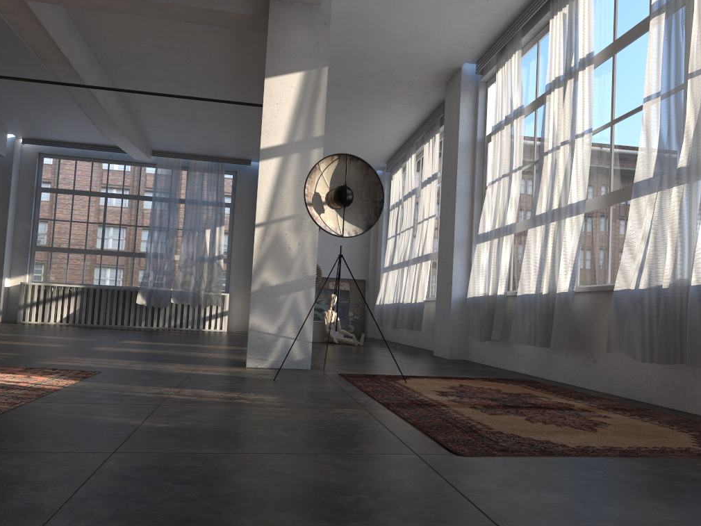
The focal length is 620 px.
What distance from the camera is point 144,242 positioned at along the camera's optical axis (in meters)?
14.2

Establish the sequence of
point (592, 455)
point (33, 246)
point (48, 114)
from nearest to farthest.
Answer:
1. point (592, 455)
2. point (48, 114)
3. point (33, 246)

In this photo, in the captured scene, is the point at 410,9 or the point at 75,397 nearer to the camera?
the point at 75,397

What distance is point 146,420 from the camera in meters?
2.83

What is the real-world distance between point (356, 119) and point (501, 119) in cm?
398

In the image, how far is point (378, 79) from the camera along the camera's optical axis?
9.04 meters

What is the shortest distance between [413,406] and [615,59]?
3638 mm

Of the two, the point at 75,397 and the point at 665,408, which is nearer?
the point at 75,397

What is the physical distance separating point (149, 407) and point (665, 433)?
262 cm

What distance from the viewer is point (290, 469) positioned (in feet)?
6.72

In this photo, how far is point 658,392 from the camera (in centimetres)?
420

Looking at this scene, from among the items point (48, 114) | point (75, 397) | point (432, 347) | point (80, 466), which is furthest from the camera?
point (48, 114)

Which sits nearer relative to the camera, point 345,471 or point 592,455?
point 345,471

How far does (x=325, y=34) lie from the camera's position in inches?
235

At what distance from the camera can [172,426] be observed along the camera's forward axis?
8.88ft

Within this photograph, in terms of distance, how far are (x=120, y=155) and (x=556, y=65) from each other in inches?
432

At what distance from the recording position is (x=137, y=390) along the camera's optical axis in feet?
12.5

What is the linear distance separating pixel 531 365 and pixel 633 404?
2.00 meters

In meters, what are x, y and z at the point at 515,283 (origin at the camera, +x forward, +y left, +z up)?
(6.97, -1.90, -0.23)

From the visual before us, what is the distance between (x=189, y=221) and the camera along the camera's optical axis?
14141 millimetres

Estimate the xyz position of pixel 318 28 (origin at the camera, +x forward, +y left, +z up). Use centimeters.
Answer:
(596, 31, 225)

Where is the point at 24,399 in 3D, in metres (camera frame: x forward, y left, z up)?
(3.25, 1.69, -0.71)

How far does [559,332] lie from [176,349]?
14.7 feet
